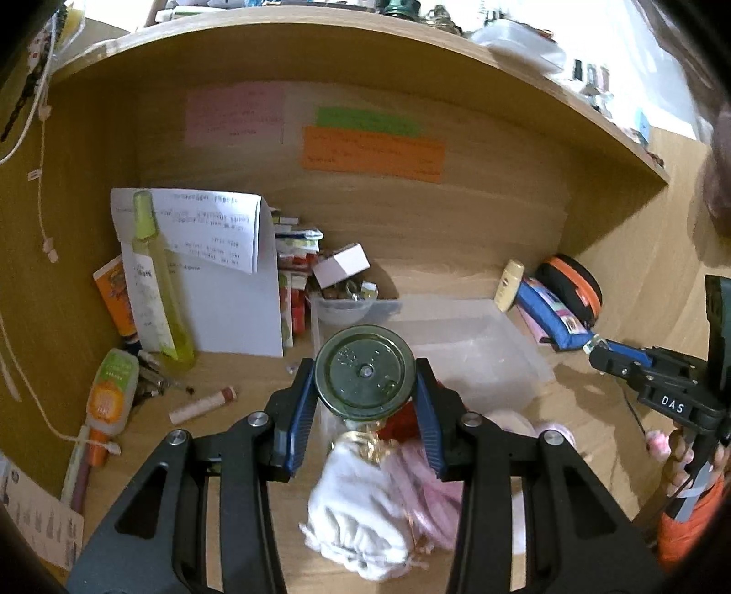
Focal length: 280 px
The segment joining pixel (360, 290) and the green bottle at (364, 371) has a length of 11.6 inches.
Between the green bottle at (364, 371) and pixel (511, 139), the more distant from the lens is pixel (511, 139).
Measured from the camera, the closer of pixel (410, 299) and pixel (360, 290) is pixel (360, 290).
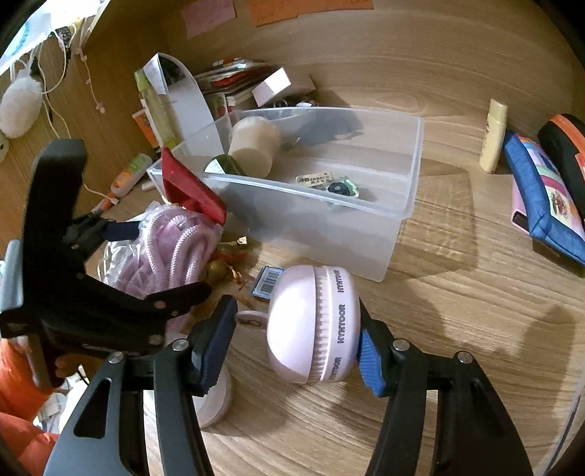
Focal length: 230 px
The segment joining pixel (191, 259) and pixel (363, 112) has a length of 8.8 inches.
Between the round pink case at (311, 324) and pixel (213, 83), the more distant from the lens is pixel (213, 83).
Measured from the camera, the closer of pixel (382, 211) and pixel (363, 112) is pixel (382, 211).
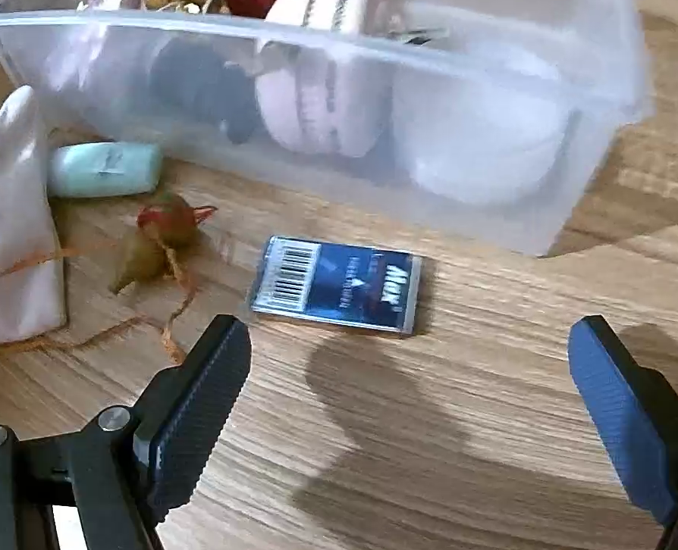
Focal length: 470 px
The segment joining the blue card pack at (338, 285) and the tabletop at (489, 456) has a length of 2.7 inches.
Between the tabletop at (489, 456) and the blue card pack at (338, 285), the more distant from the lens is the blue card pack.
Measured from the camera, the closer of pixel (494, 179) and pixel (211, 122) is pixel (494, 179).
